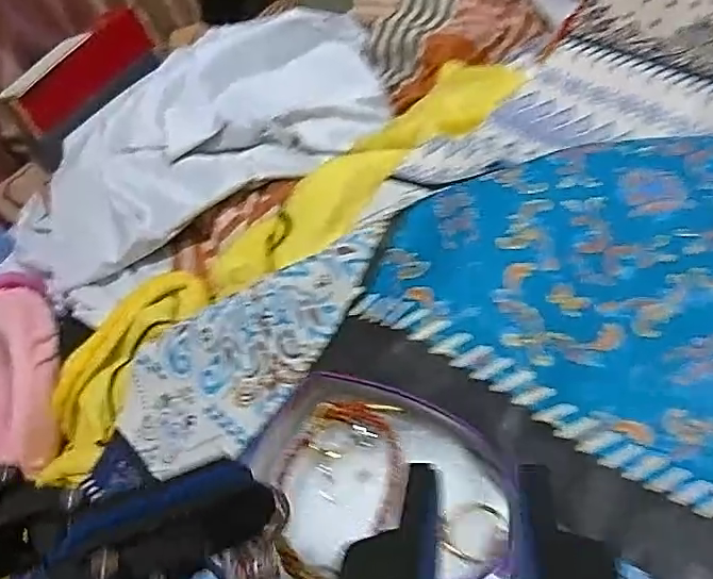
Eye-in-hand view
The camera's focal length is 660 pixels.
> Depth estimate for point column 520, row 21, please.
Its depth is about 858 millimetres.
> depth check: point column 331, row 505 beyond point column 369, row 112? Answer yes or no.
no
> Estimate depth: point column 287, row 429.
231 millimetres from the camera.
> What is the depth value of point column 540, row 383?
Looks like 240 millimetres.
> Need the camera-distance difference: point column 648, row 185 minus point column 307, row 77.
-530 millimetres, approximately.
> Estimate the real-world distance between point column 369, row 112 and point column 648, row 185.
Around 455 millimetres.
